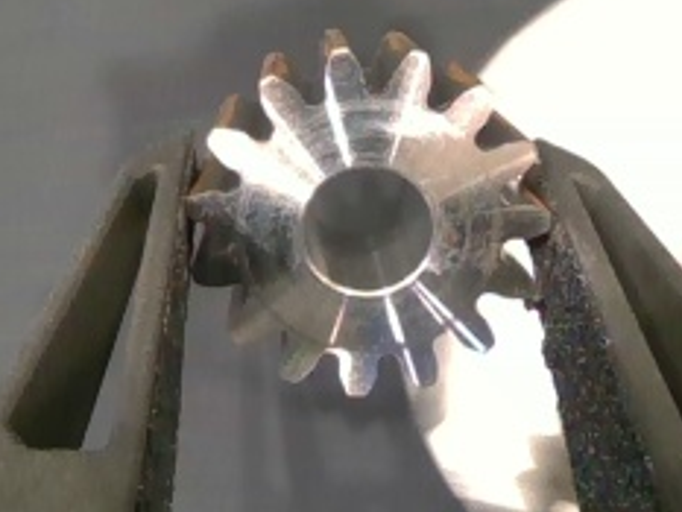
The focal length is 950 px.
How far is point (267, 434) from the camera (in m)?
0.189
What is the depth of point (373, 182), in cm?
10.9
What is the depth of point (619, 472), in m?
0.087
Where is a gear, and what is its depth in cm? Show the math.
Location: (373, 215)
Edges: (278, 334), (467, 88)
Span in the image = √((467 - 278)² + (334 - 88)²) = 310 px
Physical span ≈ 3.6 cm
Distance = focal length × physical span / span in the image = 950 × 3.6 / 310 = 11.0 cm
